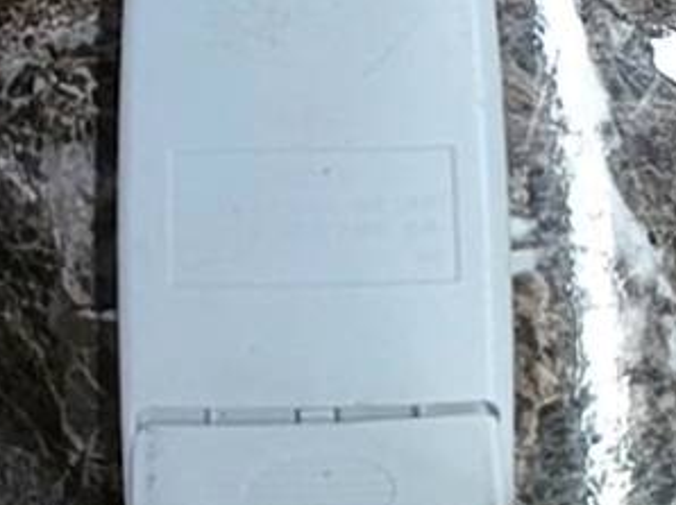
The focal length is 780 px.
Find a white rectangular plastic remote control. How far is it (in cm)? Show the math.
Position in the image: (318, 311)
Edge pixels: (121, 220), (507, 220)
Size in the image = 507 - 121 = 386 px
Real size: about 5.2 cm
Distance from the camera = focal length * real size / size in the image = 780 * 5.2 / 386 = 10.5 cm
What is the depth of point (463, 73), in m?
0.104
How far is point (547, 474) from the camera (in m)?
0.112
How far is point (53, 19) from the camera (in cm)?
12.5
